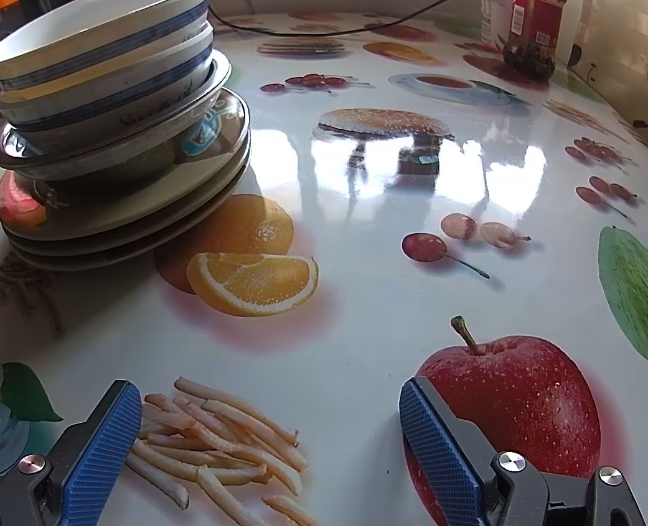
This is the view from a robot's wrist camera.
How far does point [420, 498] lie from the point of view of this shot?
9.9 cm

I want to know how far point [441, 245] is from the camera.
17.0 cm

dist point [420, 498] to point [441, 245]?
10.8 cm

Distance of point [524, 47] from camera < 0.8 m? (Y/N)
Y

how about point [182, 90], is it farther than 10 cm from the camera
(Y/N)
Y

